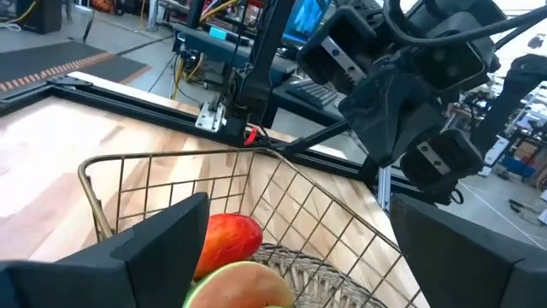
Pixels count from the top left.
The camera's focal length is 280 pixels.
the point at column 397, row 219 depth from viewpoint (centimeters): 10.1
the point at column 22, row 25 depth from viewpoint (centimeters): 302.3
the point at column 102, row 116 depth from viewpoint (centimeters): 53.1
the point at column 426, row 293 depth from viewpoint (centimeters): 8.6
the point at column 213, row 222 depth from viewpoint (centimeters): 28.0
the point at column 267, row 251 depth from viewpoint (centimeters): 37.4
